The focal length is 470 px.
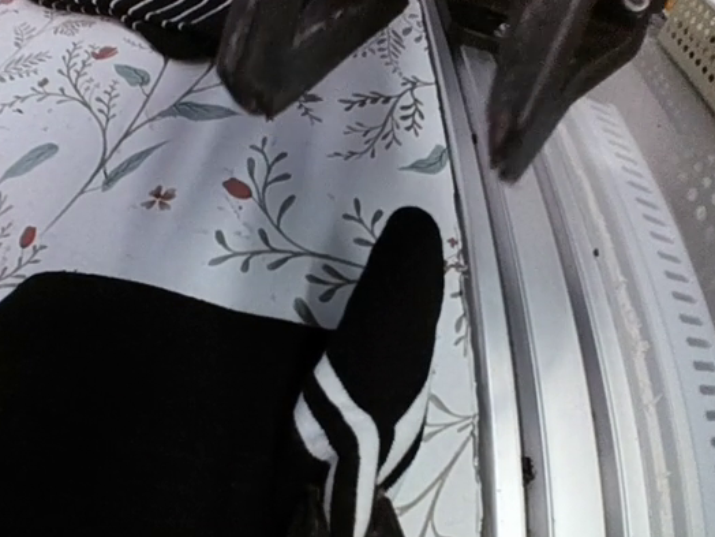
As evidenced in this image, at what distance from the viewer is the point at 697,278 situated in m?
0.183

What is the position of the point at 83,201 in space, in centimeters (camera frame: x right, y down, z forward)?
(-8.8, -2.2, 13.1)

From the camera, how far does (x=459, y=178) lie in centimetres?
17.7

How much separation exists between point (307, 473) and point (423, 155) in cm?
13.1

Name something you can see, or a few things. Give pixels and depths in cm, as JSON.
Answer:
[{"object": "metal rail", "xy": [553, 370], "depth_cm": 13.7}]

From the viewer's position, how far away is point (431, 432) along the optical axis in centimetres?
11.7

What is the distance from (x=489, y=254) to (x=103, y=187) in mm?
132

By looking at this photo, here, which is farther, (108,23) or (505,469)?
(108,23)

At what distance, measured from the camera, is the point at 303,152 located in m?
0.164

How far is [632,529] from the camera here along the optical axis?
0.363ft

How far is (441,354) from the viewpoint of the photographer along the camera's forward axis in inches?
5.16

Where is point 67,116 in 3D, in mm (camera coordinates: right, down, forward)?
(-111, -59, 149)

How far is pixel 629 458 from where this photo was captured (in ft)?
0.407

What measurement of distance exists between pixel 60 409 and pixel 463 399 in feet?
0.343

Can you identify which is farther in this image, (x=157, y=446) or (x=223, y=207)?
(x=223, y=207)

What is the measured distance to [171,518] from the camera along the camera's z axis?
8.4cm

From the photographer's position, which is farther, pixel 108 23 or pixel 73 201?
pixel 108 23

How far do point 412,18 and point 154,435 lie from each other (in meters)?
0.263
